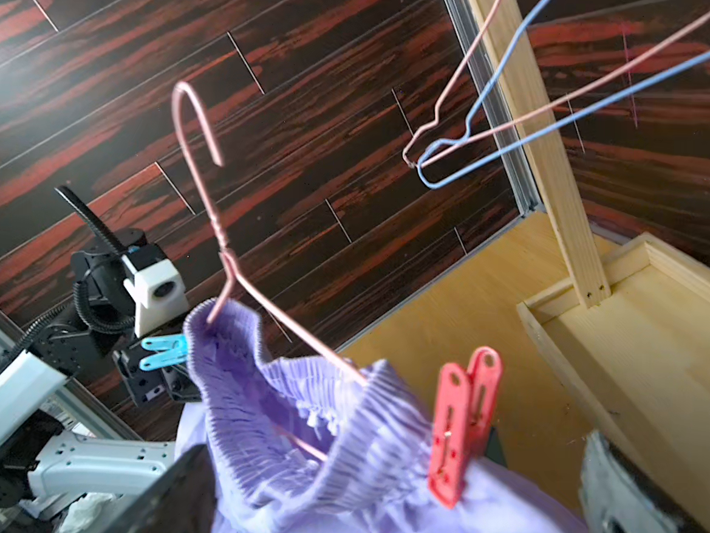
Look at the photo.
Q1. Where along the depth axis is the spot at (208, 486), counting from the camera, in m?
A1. approximately 0.107 meters

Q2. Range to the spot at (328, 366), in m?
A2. approximately 0.255 meters

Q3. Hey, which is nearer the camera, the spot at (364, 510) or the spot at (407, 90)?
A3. the spot at (364, 510)

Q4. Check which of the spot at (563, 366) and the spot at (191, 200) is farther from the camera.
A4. the spot at (191, 200)

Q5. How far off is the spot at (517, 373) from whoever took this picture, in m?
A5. approximately 0.619 meters

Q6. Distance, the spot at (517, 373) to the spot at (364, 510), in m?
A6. approximately 0.496 meters

